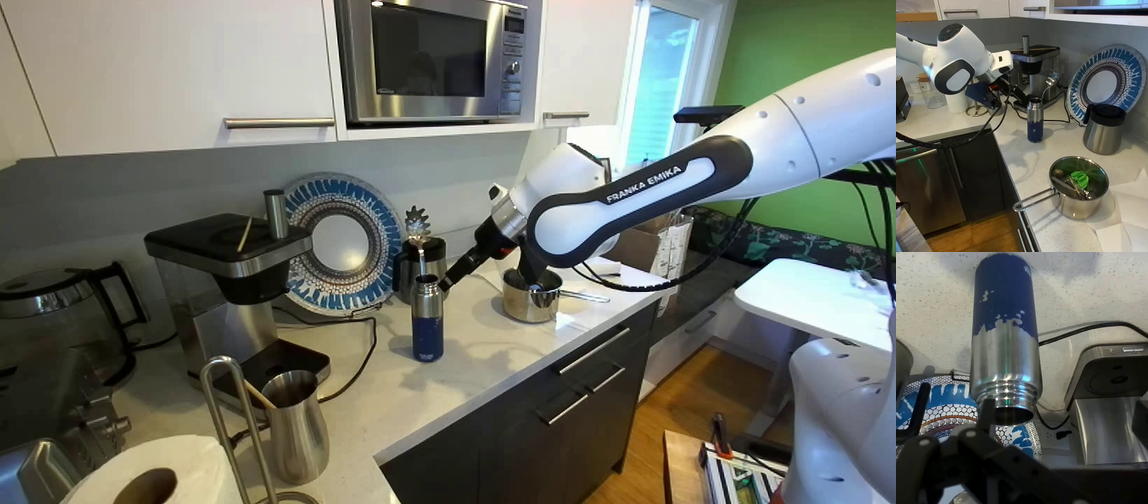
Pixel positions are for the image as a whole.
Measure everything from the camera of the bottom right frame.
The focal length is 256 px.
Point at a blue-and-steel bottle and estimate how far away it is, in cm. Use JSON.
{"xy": [1006, 339], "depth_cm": 24.0}
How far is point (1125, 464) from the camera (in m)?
0.569
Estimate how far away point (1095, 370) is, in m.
0.504
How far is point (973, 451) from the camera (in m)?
0.102
